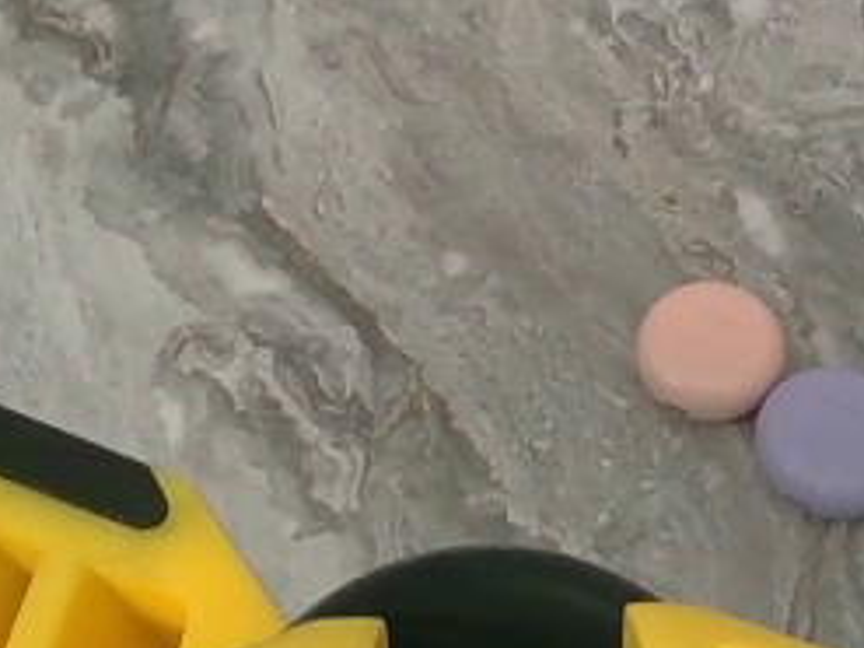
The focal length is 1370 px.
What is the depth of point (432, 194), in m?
0.54
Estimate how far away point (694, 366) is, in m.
0.45
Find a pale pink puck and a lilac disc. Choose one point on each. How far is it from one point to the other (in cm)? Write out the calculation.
Pale pink puck: at (708, 352), depth: about 45.4 cm
Lilac disc: at (830, 422), depth: about 43.2 cm
Offset across the image: about 4.0 cm
Depth offset = 45.4 - 43.2 = 2.2 cm
Distance = sqrt(offset across the image^2 + depth offset^2) = sqrt(4.0^2 + 2.2^2) = 4.6 cm
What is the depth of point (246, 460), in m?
0.47
